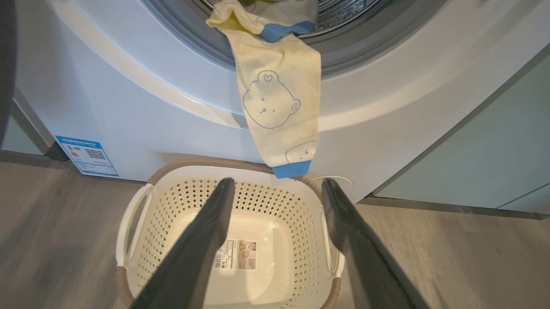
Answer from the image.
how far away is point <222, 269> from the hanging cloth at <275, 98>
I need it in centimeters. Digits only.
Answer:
32.7
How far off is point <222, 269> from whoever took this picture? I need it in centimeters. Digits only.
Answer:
41.5
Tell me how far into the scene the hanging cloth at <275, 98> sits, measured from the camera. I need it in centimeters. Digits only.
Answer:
27.7
